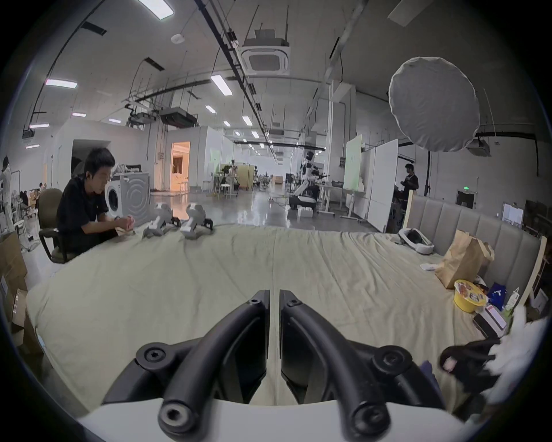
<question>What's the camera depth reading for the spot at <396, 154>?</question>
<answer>I'd estimate 215 centimetres.</answer>
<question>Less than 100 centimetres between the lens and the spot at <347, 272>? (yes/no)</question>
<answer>yes</answer>
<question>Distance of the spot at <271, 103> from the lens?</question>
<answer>Depth: 603 centimetres.</answer>
